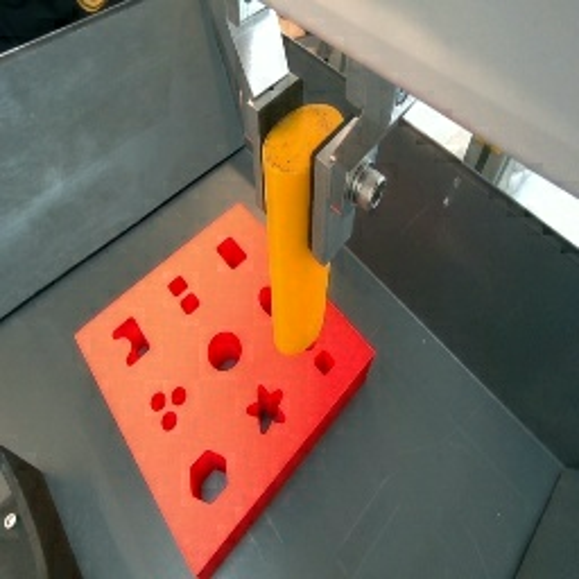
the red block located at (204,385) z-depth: 0.35 m
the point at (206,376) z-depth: 0.35 m
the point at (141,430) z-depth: 0.33 m
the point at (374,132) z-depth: 0.11 m
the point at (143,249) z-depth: 0.49 m
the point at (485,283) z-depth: 0.38 m
